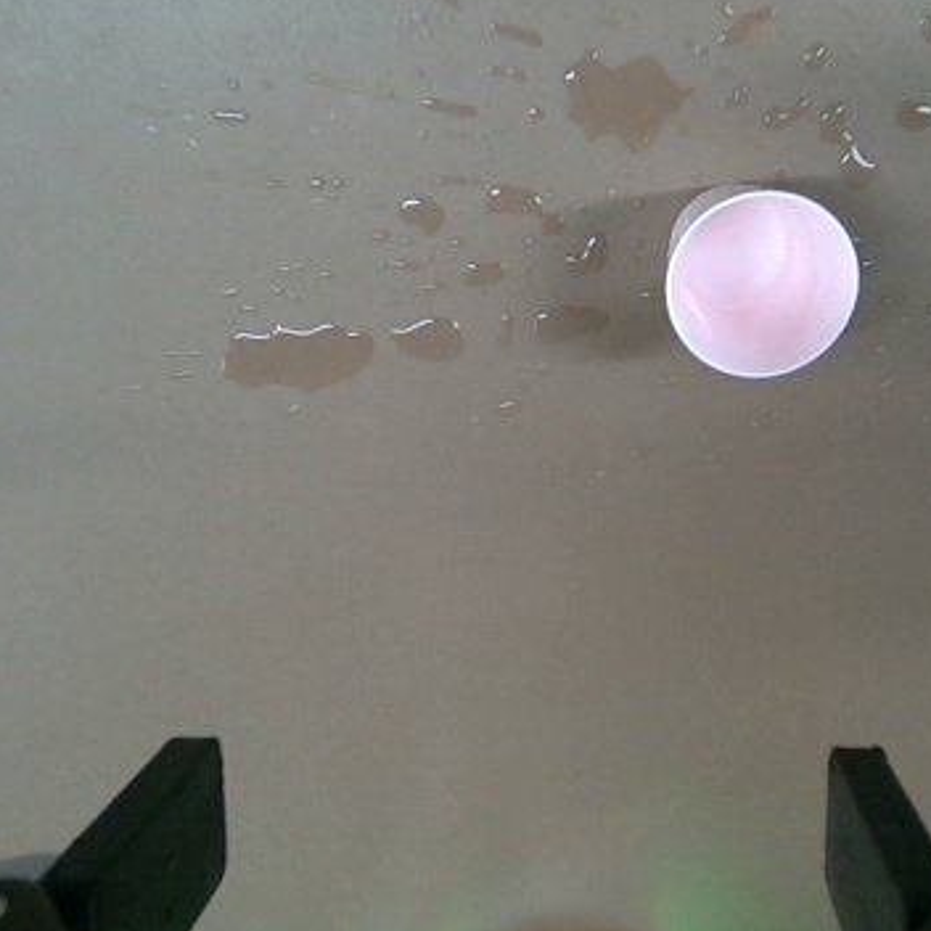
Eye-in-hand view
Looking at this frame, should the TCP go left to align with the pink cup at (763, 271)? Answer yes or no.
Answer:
no
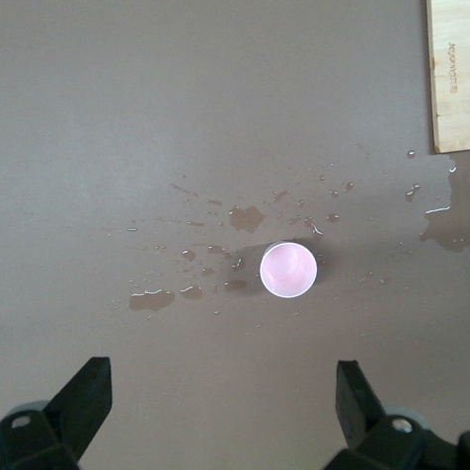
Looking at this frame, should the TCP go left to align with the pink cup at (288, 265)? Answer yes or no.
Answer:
no
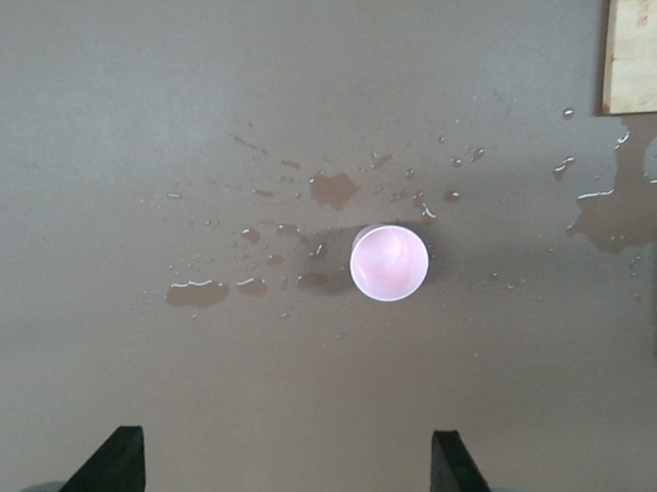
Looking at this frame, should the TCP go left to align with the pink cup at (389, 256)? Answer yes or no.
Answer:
no
